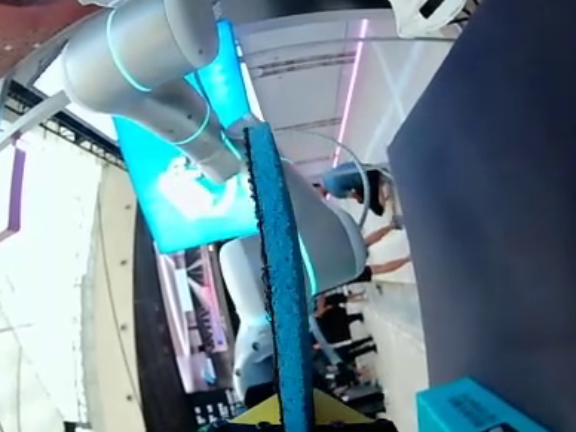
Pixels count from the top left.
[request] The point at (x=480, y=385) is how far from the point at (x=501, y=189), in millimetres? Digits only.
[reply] 413
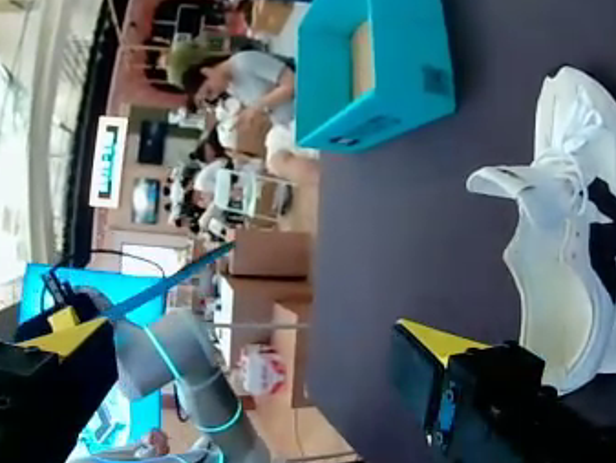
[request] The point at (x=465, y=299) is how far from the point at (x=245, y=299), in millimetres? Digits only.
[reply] 2374
